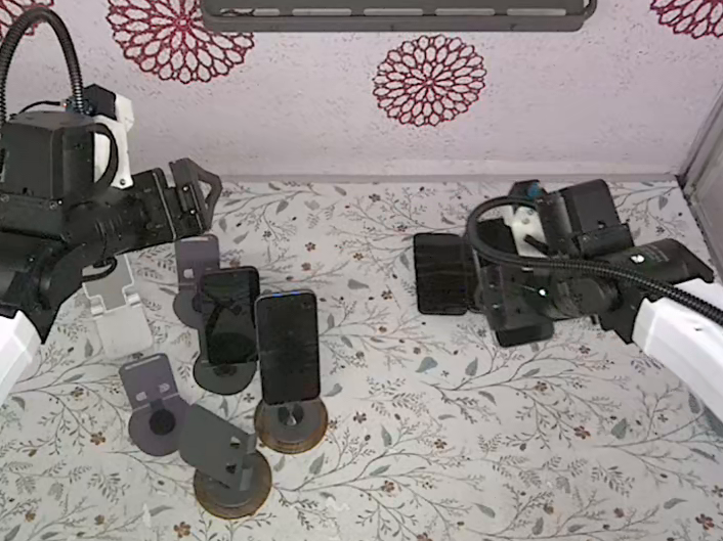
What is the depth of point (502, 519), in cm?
89.0
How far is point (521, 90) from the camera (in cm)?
116.5
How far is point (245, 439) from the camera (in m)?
0.881
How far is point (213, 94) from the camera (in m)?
1.163
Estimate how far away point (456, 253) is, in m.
1.143
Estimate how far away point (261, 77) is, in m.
1.138
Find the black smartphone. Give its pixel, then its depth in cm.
(440, 284), 110.2 cm
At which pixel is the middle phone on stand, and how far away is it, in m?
(291, 321), 0.868 m
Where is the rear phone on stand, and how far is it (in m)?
(229, 299), 1.069 m
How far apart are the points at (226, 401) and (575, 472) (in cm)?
44.0
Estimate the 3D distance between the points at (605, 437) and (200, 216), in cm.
61.5
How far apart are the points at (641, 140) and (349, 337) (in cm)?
60.5
